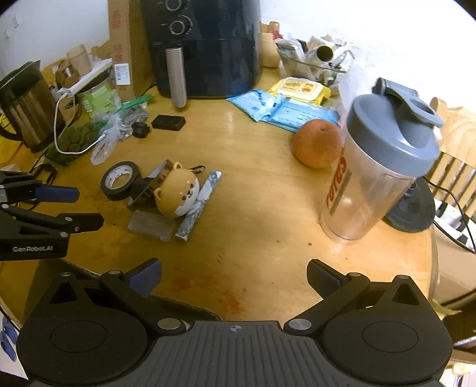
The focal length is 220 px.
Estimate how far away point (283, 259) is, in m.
0.265
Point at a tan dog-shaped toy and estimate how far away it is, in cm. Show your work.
Position in the image: (177, 192)
Edge pixels: (161, 213), (192, 172)
Size in the image = sqrt((192 - 161)^2 + (213 - 172)^2) = 51 px
True size ≈ 6.8 cm
Distance = focal length * true size / size in the image = 220 * 6.8 / 51 = 29.3 cm
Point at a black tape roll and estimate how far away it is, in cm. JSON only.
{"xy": [119, 192], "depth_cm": 31.7}
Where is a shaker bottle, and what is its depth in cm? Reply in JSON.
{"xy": [390, 147], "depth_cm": 12.9}
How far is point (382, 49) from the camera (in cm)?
26.0
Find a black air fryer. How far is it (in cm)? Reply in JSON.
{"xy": [202, 43], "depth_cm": 35.4}
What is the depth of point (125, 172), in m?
0.357
